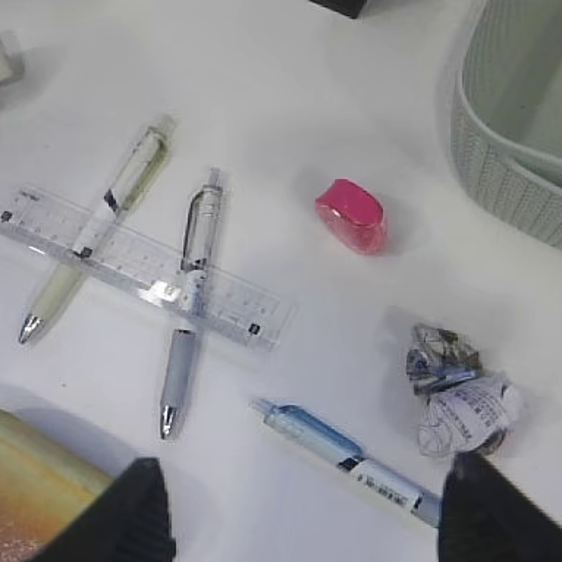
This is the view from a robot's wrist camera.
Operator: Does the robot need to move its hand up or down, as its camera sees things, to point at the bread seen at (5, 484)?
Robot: Down.
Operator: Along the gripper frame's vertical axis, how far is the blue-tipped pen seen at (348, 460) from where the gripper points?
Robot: It's 13.1 centimetres down.
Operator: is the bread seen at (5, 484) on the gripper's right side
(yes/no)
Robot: no
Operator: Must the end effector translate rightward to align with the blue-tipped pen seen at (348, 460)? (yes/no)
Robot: yes
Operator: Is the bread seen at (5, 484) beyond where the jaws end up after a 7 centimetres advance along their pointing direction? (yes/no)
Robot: yes
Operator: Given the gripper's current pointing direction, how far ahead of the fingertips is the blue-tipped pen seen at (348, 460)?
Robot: 19.0 centimetres more.
